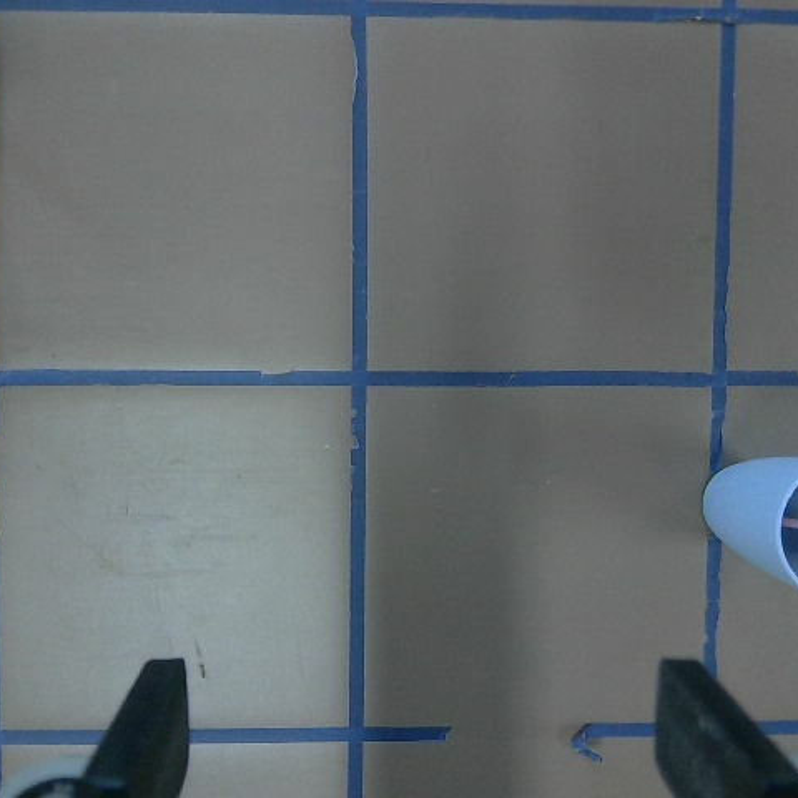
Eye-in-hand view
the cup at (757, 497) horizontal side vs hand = Right.
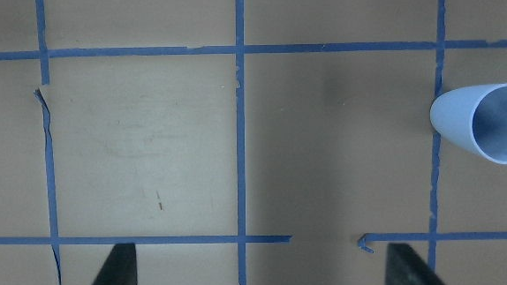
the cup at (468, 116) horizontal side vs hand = Right.
